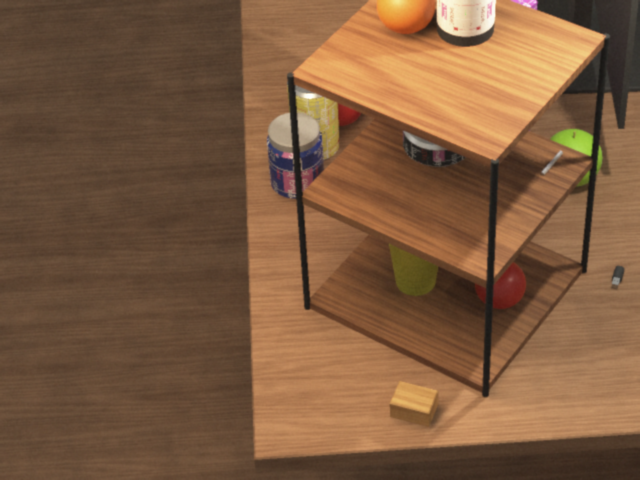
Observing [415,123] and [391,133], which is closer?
[415,123]

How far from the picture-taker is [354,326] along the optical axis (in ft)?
6.997

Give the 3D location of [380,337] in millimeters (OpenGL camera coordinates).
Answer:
(75, -120, -2114)

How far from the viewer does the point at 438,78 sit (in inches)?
74.04

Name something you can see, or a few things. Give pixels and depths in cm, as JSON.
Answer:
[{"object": "block", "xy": [414, 404], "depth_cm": 201.7}]

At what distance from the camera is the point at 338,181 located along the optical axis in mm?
2042

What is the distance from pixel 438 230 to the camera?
1977mm

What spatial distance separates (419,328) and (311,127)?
1.056 feet

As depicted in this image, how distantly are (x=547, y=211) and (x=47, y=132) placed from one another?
5.283 ft

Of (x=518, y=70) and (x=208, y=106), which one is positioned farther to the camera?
(x=208, y=106)

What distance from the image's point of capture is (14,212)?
10.571 ft

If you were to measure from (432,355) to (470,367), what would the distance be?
0.162 ft

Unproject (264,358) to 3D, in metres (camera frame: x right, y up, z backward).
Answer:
(-0.068, -0.146, -2.113)

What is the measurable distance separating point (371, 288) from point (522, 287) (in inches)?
7.63

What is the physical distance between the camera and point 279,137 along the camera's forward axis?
224.8cm

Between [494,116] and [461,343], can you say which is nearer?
[494,116]

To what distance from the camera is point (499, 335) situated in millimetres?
2106

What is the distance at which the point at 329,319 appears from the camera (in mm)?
2153
